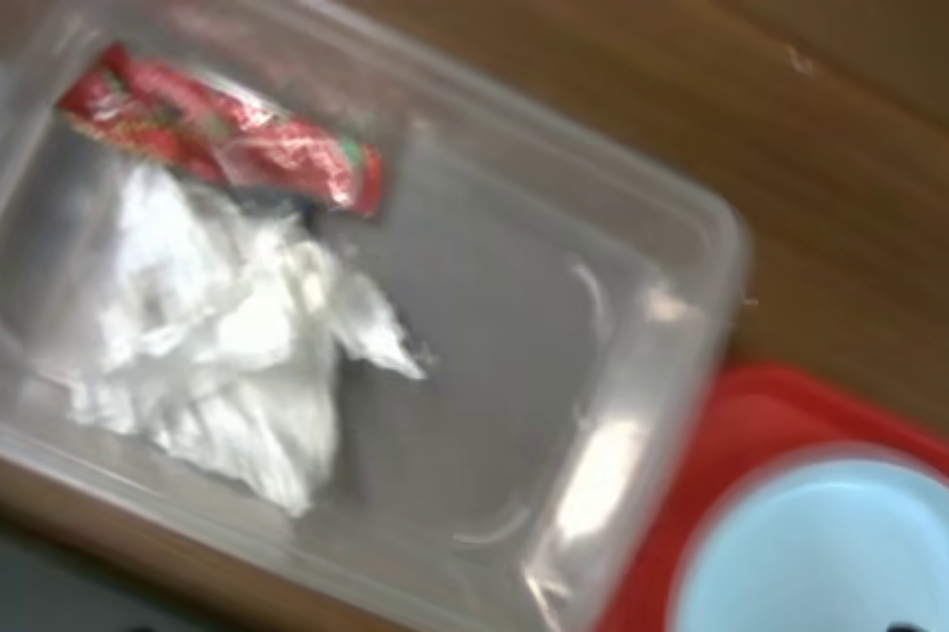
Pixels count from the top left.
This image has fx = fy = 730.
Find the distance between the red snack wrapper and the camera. Maybe 32.0 cm.
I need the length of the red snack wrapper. Around 13.7 cm long.
